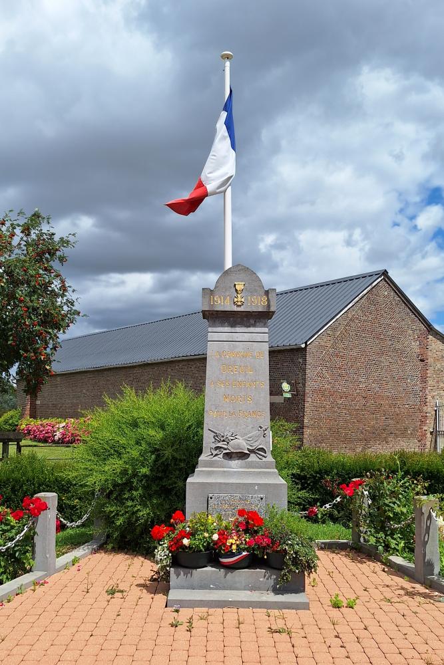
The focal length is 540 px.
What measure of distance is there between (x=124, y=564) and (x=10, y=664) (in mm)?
2598

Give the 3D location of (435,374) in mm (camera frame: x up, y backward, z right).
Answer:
(-1557, -20219, 7999)

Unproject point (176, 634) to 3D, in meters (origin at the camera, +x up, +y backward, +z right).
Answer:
(-2.52, -4.50, -0.38)

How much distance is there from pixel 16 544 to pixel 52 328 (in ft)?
25.3

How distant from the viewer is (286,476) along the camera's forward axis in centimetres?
816

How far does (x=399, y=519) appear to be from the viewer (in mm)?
6848

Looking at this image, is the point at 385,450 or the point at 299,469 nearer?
the point at 299,469

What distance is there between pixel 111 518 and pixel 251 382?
2737 millimetres

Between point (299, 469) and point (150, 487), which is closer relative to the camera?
point (150, 487)

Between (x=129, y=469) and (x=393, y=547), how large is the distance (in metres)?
3.49

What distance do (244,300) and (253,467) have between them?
1.97 m

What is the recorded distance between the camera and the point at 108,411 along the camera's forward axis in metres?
8.98

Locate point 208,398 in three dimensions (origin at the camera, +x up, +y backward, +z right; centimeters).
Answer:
(-78, -646, -17)

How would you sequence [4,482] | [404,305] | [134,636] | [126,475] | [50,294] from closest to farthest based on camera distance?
[134,636] → [126,475] → [4,482] → [50,294] → [404,305]

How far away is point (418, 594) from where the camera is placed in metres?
5.52

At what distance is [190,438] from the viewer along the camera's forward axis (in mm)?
7621

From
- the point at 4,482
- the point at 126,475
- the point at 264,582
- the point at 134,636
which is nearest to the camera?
the point at 134,636

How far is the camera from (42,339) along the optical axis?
12312 millimetres

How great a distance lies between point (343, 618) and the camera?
16.1ft

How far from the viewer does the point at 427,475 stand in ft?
30.9

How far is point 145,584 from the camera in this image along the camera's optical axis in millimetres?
5762

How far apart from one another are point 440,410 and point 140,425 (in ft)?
50.3
